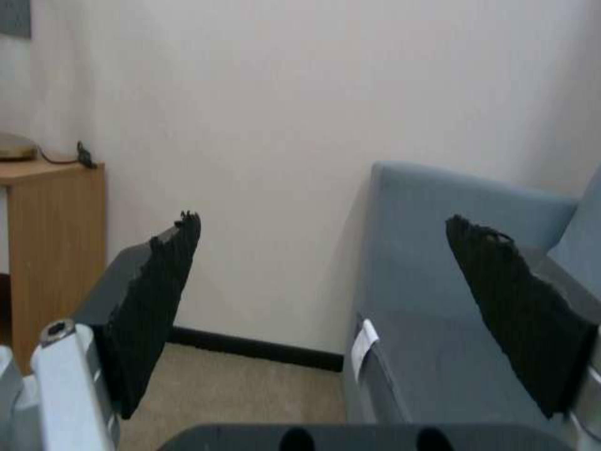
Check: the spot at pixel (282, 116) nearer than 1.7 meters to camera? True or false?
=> true
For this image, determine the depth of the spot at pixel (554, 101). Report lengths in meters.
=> It's about 0.940 meters away.
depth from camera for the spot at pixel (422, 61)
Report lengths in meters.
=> Roughly 0.921 meters.
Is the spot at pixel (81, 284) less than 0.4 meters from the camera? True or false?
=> false
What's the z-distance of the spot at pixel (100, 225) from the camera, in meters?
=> Maybe 0.946 meters.
